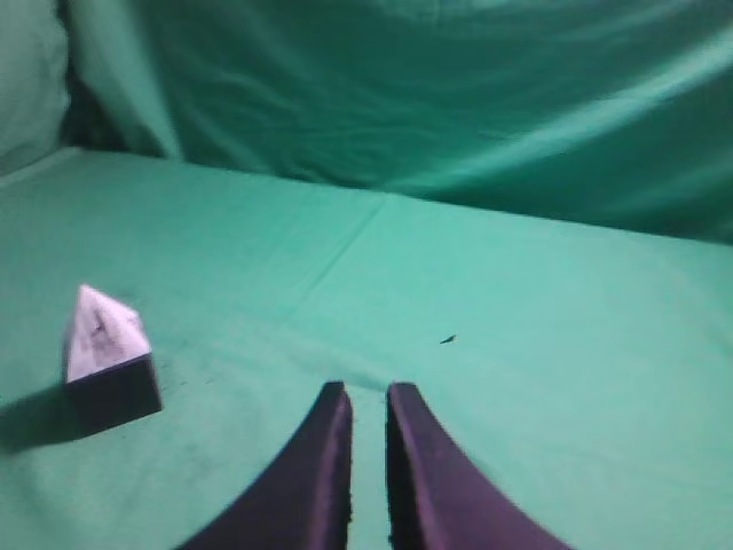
### Let me know the length of the cube. [cm]
11.3cm.

